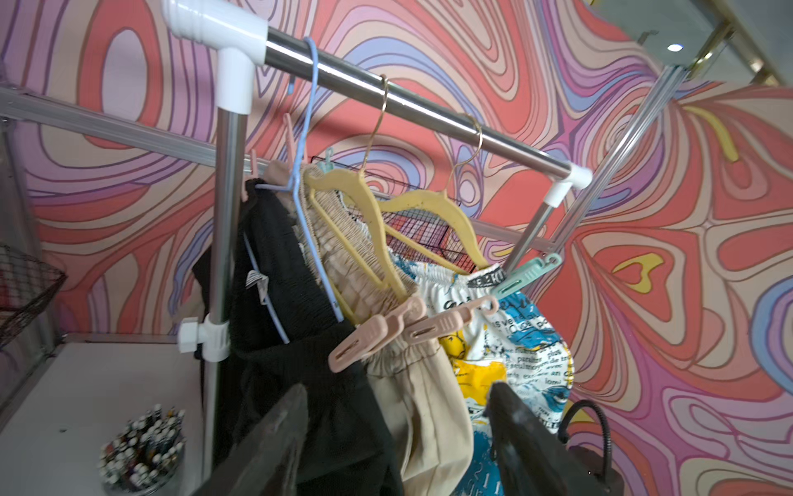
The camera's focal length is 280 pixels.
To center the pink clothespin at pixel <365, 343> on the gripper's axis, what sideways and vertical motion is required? 21 mm left, 42 mm down
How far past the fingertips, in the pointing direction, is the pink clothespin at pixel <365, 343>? 66 mm
